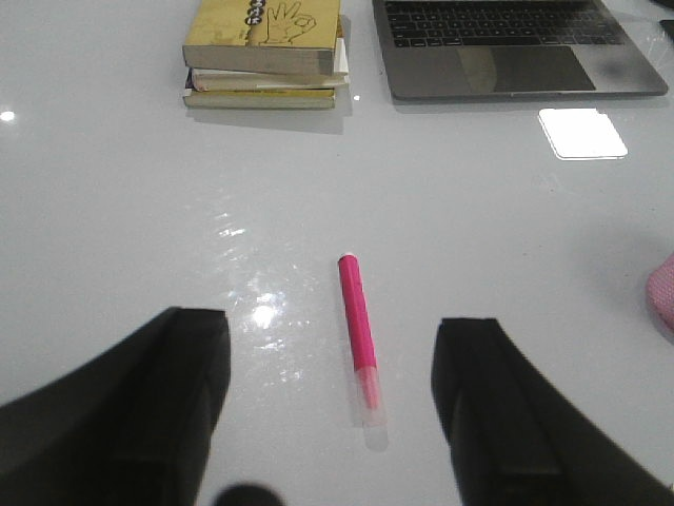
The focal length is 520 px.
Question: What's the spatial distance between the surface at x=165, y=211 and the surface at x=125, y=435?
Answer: 387 millimeters

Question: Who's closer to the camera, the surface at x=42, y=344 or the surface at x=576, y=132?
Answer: the surface at x=42, y=344

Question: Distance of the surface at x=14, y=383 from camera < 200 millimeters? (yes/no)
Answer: no

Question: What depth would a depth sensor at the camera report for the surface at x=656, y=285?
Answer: 400 millimeters

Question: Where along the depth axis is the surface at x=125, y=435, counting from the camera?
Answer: 77 millimeters

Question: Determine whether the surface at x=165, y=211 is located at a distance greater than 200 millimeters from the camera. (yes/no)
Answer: yes

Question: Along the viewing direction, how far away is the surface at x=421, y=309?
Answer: 391 millimeters

